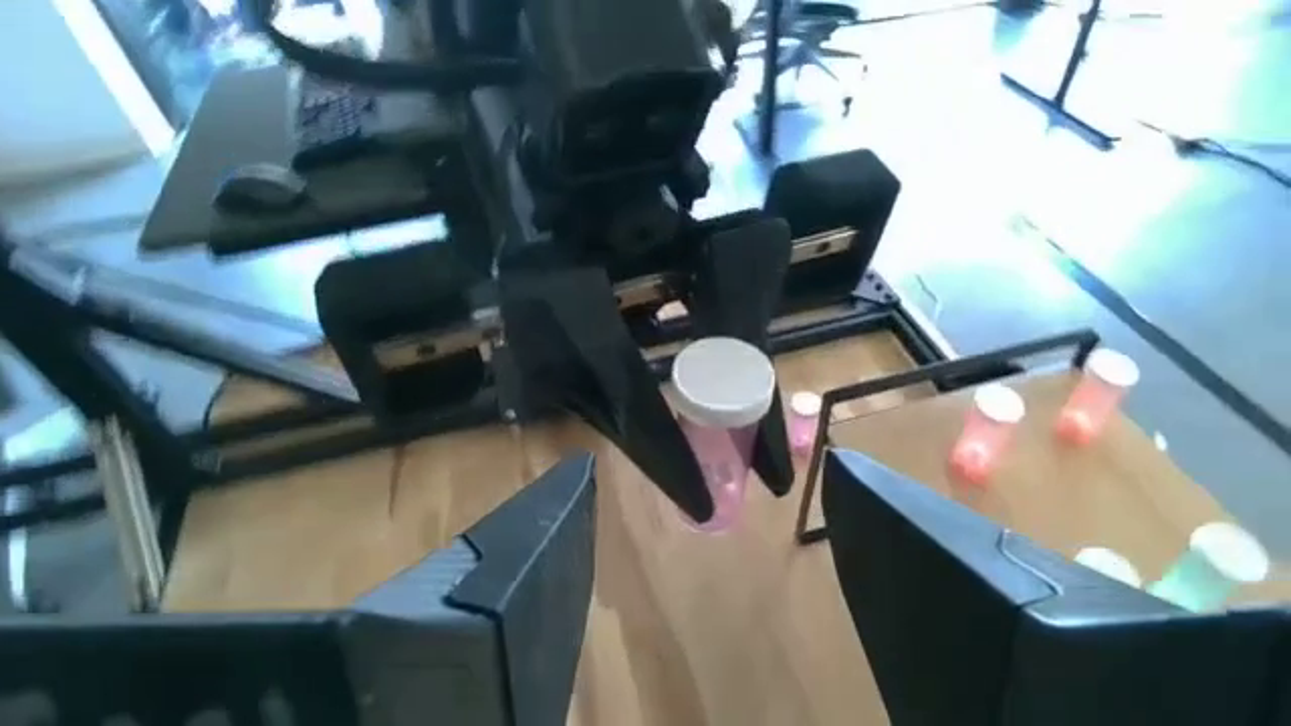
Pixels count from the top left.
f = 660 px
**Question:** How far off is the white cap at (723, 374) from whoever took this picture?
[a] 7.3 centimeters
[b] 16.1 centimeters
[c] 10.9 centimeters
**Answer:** b

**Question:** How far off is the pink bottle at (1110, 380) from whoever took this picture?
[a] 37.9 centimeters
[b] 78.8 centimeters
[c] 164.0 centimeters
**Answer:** a

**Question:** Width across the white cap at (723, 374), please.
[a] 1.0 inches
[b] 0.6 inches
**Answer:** a

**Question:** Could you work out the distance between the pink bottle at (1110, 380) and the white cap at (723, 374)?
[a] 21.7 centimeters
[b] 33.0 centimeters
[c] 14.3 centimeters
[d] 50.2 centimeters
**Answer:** b

